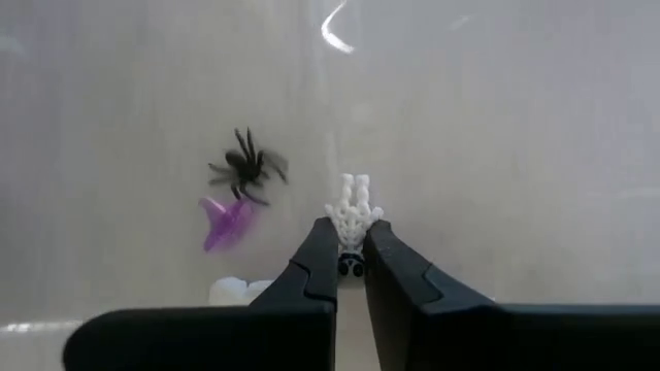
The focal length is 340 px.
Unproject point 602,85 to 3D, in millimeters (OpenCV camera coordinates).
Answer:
(95, -35, 115)

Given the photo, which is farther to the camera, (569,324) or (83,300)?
(83,300)

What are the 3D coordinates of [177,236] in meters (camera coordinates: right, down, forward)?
(-0.061, 0.021, 0.135)

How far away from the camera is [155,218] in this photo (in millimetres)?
138

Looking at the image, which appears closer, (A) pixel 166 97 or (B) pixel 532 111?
(B) pixel 532 111

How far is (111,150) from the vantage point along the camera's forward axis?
150 millimetres

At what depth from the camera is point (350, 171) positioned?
12.6 cm

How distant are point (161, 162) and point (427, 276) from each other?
12.1 centimetres

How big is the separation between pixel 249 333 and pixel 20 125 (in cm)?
19.9

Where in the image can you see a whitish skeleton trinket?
[352,210]

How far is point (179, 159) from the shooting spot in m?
0.142

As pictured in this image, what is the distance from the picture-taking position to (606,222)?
10.6cm

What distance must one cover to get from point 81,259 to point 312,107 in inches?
4.62

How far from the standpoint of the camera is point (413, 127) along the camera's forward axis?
4.92 inches

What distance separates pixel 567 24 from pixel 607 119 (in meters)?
0.038

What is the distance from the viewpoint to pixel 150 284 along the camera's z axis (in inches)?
5.23

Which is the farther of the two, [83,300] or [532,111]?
[83,300]

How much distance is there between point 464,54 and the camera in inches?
4.99
